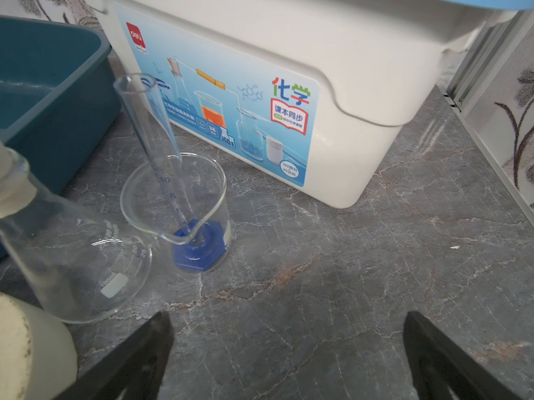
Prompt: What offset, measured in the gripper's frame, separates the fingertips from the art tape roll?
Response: Left 138mm, down 36mm and forward 12mm

